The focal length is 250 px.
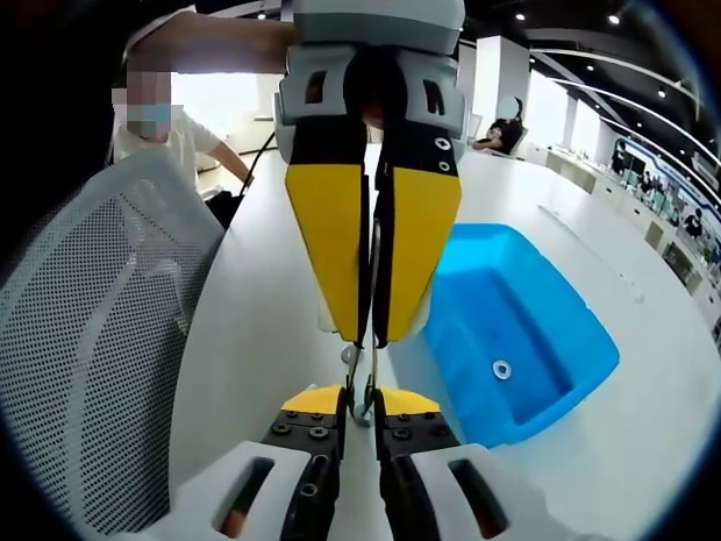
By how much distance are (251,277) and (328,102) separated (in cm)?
19.1

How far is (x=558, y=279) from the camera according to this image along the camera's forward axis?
0.495 feet

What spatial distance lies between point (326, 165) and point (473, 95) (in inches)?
178.77

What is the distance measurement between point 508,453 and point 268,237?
0.310m

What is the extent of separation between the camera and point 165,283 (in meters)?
0.191

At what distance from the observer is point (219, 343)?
0.533 ft

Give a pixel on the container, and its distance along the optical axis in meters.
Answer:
(547, 341), 0.155 meters

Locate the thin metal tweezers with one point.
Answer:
(373, 362)

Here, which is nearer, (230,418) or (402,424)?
(402,424)

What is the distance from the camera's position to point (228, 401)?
0.417 ft

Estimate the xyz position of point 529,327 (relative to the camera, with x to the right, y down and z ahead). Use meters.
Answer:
(0.145, 0.048, 0.171)

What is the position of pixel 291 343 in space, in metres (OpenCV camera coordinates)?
(-0.050, 0.053, 0.168)

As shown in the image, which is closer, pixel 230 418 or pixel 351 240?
pixel 351 240

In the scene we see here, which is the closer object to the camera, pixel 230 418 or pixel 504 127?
pixel 230 418

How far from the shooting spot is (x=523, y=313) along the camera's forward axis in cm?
18.2

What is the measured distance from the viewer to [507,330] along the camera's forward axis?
0.563ft

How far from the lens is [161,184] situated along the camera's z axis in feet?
0.678

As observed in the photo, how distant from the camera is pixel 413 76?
0.077m

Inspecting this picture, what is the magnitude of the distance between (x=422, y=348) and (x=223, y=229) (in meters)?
0.296
